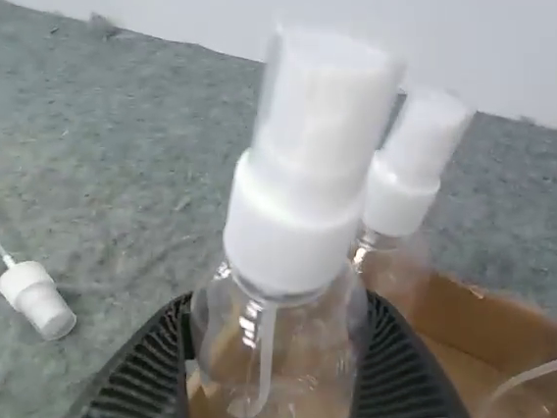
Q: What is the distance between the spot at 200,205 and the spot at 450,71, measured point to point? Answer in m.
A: About 0.206 metres, straight-line.
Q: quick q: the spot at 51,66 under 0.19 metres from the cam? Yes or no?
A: no
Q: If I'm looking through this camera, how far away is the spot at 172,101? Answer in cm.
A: I'd estimate 35.1 centimetres.
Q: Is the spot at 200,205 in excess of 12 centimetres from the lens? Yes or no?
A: yes
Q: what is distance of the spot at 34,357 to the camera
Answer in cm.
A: Maybe 22.6 centimetres.
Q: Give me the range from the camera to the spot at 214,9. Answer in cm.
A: It's 36.6 centimetres away.
